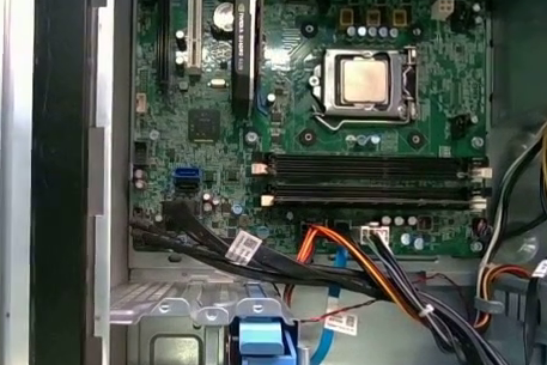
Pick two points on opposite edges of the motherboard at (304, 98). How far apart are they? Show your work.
Physical size ≈ 24.5 cm
Edge pixels: (134, 98), (487, 98)
Apparent size = 487 - 134 = 353 px
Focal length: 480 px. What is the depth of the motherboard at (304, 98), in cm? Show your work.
Distance = focal length × physical size / apparent size = 480 × 24.5 / 353 = 33.3 cm
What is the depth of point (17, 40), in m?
0.340
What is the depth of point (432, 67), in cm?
32.8
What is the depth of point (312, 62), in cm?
32.6
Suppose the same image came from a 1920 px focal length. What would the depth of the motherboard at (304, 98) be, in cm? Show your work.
Distance = focal length × physical size / apparent size = 1920 × 24.5 / 353 = 133.3 cm
